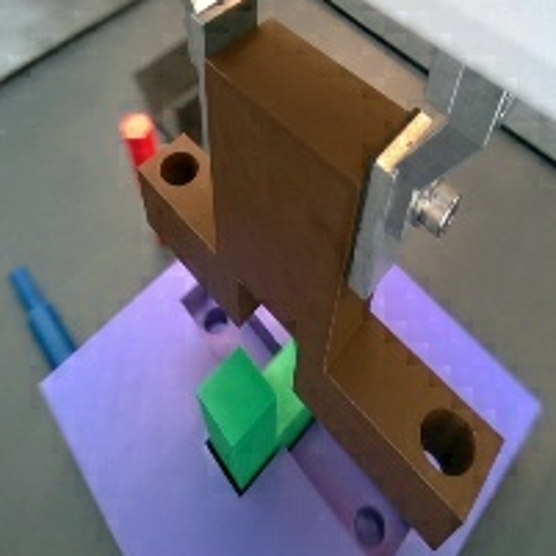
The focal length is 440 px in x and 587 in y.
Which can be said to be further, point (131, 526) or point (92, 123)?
point (92, 123)

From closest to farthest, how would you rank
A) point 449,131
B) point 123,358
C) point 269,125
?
point 449,131
point 269,125
point 123,358

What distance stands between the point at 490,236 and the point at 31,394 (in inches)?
16.00

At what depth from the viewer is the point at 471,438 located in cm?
17.0

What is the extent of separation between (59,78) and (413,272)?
0.440 m

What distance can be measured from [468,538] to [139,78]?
17.03 inches

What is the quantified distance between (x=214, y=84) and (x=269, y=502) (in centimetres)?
17.8

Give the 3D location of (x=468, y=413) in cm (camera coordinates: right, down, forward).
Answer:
(7.6, 4.1, 17.4)

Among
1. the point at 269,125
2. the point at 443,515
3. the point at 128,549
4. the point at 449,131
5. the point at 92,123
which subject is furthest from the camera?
the point at 92,123

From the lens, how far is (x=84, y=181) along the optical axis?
0.436 m

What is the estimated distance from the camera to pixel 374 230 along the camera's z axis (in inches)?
4.93

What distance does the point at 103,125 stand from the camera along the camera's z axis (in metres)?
0.473

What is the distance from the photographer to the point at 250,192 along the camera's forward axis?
160mm

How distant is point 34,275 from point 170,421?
0.670 ft

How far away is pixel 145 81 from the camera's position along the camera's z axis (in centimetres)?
46.0

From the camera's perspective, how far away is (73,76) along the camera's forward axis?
20.23 inches

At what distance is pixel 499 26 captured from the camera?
6.4cm

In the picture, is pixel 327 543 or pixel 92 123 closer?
pixel 327 543

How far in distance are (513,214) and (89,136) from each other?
0.435 metres

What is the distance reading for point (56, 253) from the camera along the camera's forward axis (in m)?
0.395

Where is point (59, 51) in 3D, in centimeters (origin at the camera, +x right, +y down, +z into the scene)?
(-27.6, -21.5, 53.6)

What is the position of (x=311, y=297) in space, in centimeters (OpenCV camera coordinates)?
(1.2, 0.5, 16.1)

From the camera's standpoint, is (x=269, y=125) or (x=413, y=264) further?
(x=413, y=264)
